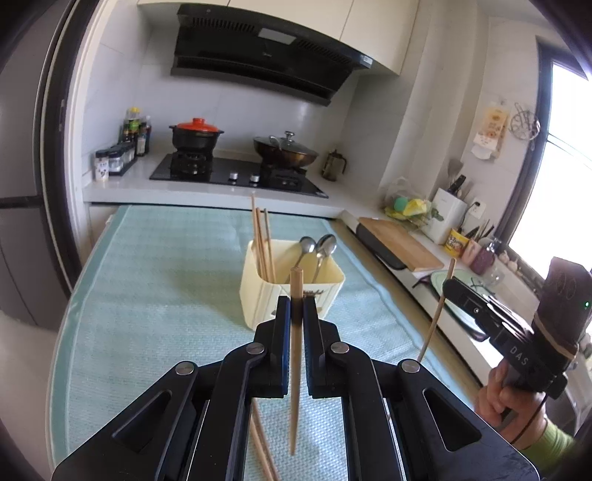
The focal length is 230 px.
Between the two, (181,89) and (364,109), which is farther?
(364,109)

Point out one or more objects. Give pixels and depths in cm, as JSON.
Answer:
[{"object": "mat", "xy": [155, 296], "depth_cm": 38.6}]

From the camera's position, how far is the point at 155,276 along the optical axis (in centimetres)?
42.8

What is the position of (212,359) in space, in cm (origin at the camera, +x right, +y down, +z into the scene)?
(-13.2, 18.7, 32.3)

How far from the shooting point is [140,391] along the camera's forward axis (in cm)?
22.7

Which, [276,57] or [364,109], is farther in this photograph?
[364,109]

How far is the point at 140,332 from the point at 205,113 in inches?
44.39

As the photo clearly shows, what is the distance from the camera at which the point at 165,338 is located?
322mm

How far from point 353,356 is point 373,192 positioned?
1127mm

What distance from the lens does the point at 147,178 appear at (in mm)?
692

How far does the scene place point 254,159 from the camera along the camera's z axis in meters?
1.253

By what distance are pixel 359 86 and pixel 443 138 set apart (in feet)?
2.065

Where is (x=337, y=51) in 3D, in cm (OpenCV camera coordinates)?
(19.0, -85.2, 72.8)

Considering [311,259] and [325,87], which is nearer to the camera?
[311,259]

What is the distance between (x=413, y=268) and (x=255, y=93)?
3.754 feet

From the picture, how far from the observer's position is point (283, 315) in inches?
3.98

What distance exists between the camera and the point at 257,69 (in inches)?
34.16

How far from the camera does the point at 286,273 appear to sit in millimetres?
480
